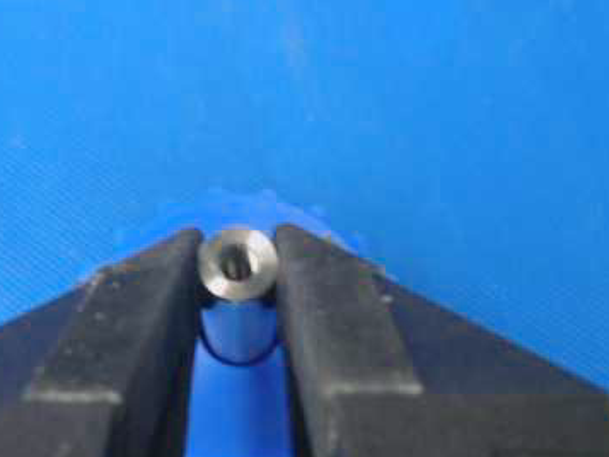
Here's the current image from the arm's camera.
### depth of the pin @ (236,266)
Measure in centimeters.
around 15.8 cm

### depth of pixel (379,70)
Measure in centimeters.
around 25.1 cm

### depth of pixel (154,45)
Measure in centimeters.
around 25.0 cm

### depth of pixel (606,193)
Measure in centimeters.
around 24.2 cm

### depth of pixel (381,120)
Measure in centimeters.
around 24.6 cm

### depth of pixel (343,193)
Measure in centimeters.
around 23.8 cm

